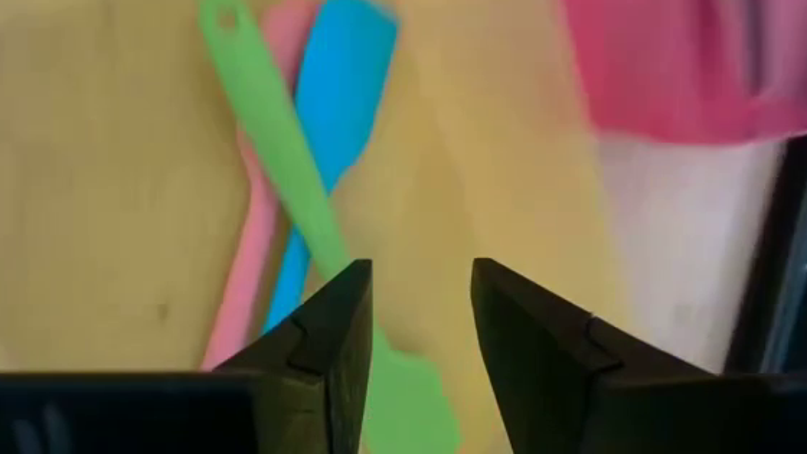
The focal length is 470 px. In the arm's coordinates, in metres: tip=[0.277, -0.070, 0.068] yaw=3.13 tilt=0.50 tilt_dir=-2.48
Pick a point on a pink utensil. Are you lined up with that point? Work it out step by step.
Pink utensil: at (288, 19)
Where the gripper would land: (335, 239)
Gap right in the image: about -0.015 m
Gap up in the image: about 0.077 m
Image right, in the arm's axes = (cos(yaw), sin(yaw)) = (cos(3.13), sin(3.13)) = (-1.000, 0.012)
Image up, in the arm's axes = (-sin(yaw), cos(yaw)) = (-0.012, -1.000)
Move = gap right * image right + gap up * image up = -0.015 * (-1.000, 0.012) + 0.077 * (-0.012, -1.000) = (0.014, -0.077) m
New position = tip + move = (0.277, -0.070) + (0.014, -0.077) = (0.291, -0.147) m
Length of the move = sqrt(0.014^2 + (-0.077)^2) = 0.078 m
Lined up (within 0.02 m)? 0.078 >= 0.02, so no
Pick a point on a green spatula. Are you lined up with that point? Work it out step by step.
Green spatula: at (409, 424)
Where the gripper would land: (335, 239)
Gap right in the image: about 0.036 m
Gap up in the image: about -0.083 m
Image right, in the arm's axes = (cos(yaw), sin(yaw)) = (cos(3.13), sin(3.13)) = (-1.000, 0.012)
Image up, in the arm's axes = (-sin(yaw), cos(yaw)) = (-0.012, -1.000)
Move = gap right * image right + gap up * image up = 0.036 * (-1.000, 0.012) + (-0.083) * (-0.012, -1.000) = (-0.035, 0.083) m
New position = tip + move = (0.277, -0.070) + (-0.035, 0.083) = (0.242, 0.013) m
Length of the move = sqrt((-0.035)^2 + 0.083^2) = 0.090 m
Lined up (within 0.02 m)? 0.090 >= 0.02, so no
